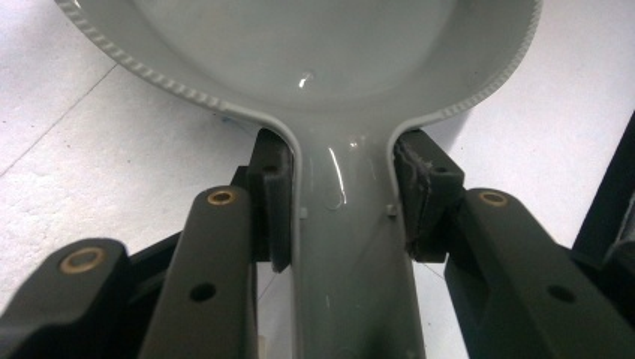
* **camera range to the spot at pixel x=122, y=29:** 9.2 centimeters
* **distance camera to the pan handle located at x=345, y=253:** 8.7 centimeters
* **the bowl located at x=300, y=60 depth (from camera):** 12.4 centimeters
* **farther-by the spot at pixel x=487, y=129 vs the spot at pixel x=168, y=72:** 5.9 centimeters
